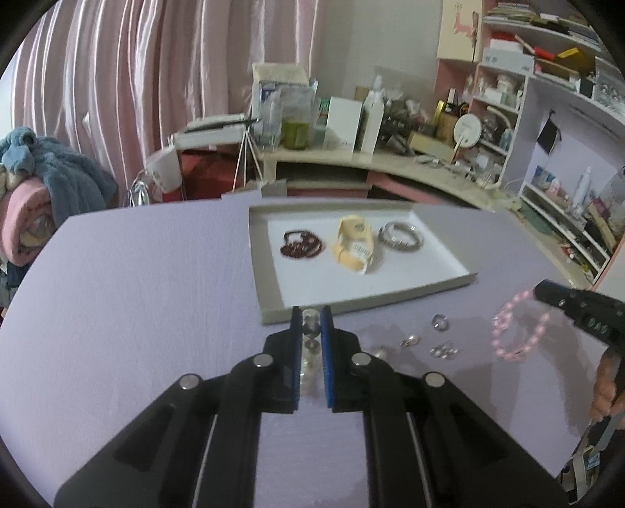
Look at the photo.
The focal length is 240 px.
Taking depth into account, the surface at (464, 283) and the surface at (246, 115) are 36.5 in apart.
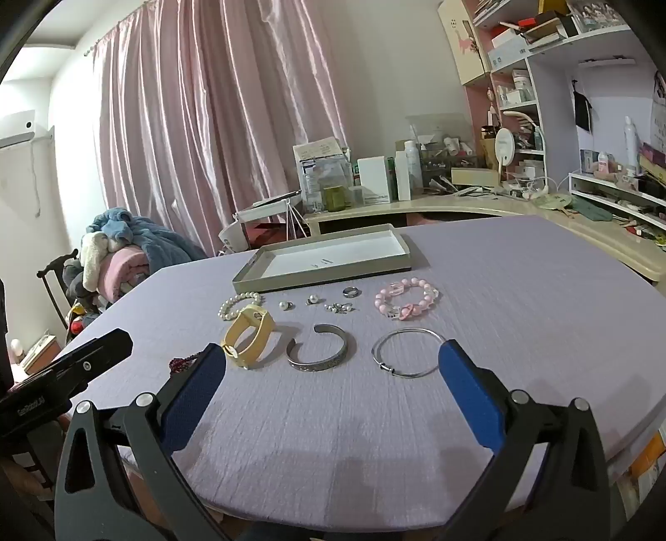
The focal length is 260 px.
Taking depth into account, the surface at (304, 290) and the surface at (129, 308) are 18.1 in apart.
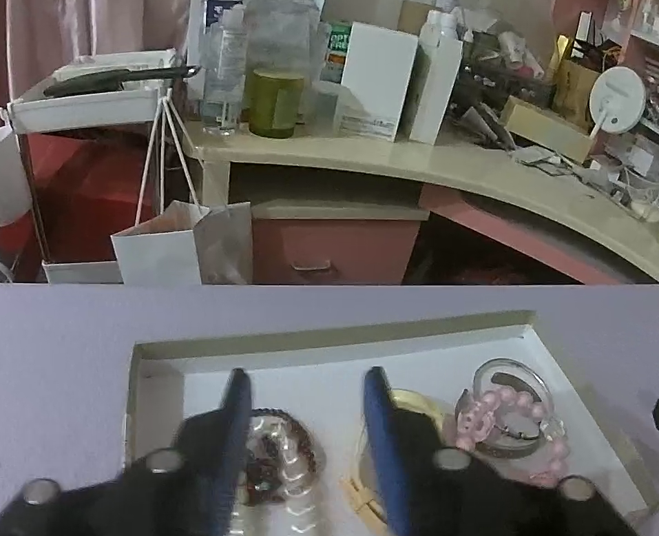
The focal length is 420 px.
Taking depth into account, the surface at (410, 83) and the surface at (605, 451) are 25.9 in apart.
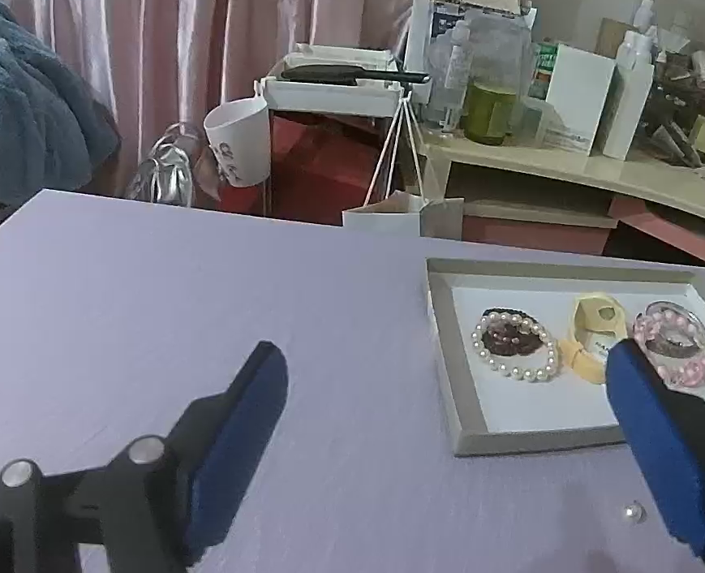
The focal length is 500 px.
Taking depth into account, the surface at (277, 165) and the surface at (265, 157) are 2.6 in apart.
